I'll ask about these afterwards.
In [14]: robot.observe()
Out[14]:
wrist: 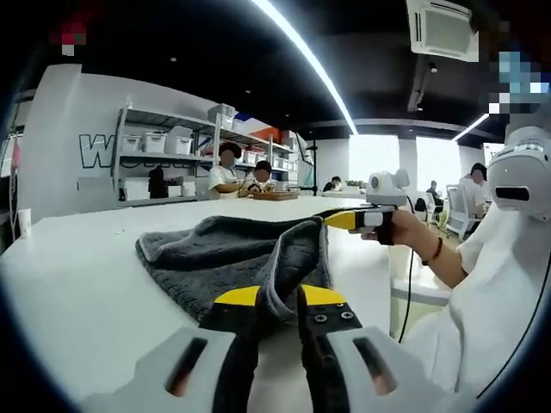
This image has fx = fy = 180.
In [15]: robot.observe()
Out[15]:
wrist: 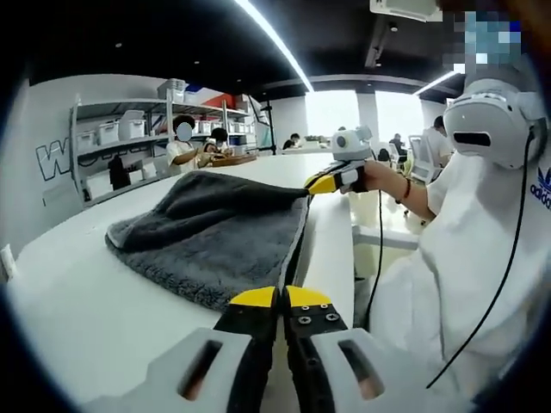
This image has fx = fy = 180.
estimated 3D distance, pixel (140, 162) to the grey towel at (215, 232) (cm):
278
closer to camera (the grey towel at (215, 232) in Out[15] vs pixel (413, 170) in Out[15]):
grey towel at (215, 232) in Out[15]
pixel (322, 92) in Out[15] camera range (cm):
506
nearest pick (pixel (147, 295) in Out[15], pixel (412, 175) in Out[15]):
pixel (147, 295) in Out[15]
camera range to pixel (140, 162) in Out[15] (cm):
207
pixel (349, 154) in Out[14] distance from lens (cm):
562
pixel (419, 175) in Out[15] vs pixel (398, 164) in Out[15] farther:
pixel (398, 164) in Out[15]
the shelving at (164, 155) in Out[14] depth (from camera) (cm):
185
